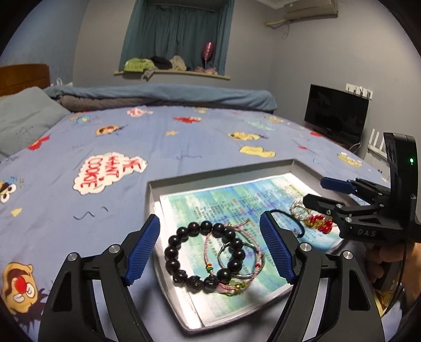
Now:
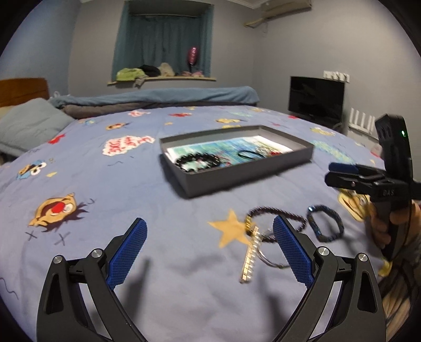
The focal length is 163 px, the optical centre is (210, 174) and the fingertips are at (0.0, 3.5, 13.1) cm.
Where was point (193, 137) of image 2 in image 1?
[199, 180]
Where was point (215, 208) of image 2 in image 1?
out of view
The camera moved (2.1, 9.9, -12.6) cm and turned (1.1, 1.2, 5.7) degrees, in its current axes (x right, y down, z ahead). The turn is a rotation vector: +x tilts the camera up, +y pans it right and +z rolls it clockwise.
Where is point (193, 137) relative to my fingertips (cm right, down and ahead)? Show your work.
In image 1: (199, 180)
Lens distortion: small
Corrected for the turn = (199, 180) rotated by (-1.1, -1.2, -5.7) degrees = (196, 184)
Parallax in y = 184 − 137 = 47 px
Pixels from centre = 184 − 174 = 10 px
Depth = (focal length × move down − pixels from centre × move ahead) / parallax = (163 × 9.9 − 10 × (-12.6)) / 47 = (1613.7 − (-126)) / 47 = 1739.7 / 47 = 37.0 cm
Right of the camera = (x − centre x) × depth / focal length = (193 − 210) × 37.0 / 163 = -3.9 cm
Down from the camera = (y − centre y) × depth / focal length = (137 − 174) × 37.0 / 163 = -8.4 cm
From the fingertips = (right, down, depth) − fingertips = (-3.9, -8.4, 37.0) − (0.0, 3.5, 13.1) = (-3.9, -11.9, 23.9) cm
Between the fingers? no
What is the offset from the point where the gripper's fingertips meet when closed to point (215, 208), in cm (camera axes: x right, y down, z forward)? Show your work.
In image 1: out of view, so can't triangulate
Depth ≈ 18.6 cm
Right of the camera = (x − centre x) × depth / focal length = (215 − 210) × 18.6 / 163 = 0.6 cm
Down from the camera = (y − centre y) × depth / focal length = (208 − 174) × 18.6 / 163 = 3.9 cm
From the fingertips = (right, down, depth) − fingertips = (0.6, 3.9, 18.6) − (0.0, 3.5, 13.1) = (0.6, 0.4, 5.5) cm
Between the fingers? no
